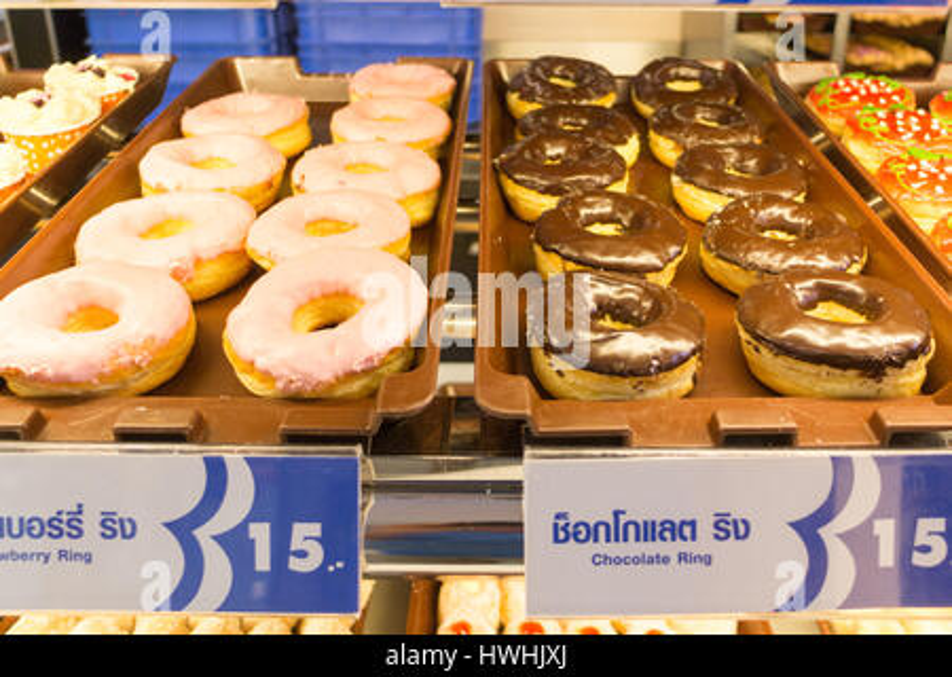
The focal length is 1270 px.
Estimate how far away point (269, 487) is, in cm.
45.7
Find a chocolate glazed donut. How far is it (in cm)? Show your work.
Pixel: (834, 335)
Endpoints: (737, 322), (931, 350)
Apparent span = √((931 − 737)² + (350 − 322)²) = 196 px
True span ≈ 8.3 cm
Depth = focal length × true span ÷ apparent span = 1270 × 8.3 ÷ 196 = 53.8 cm
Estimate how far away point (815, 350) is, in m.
0.529
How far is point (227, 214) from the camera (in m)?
0.665
